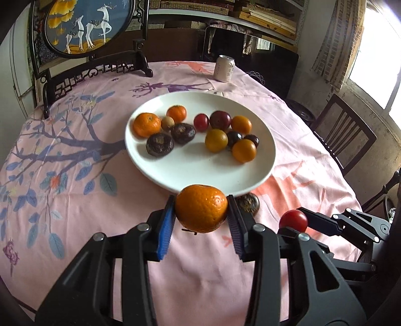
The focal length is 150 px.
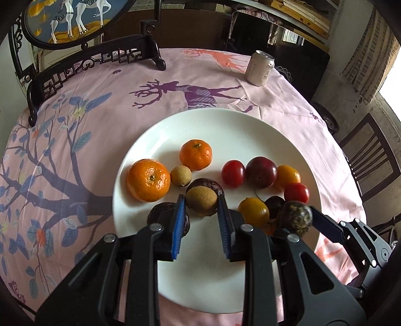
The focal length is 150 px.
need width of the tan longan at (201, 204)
About 0.025 metres.
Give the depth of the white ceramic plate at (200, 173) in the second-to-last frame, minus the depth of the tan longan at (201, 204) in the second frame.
0.107 metres.
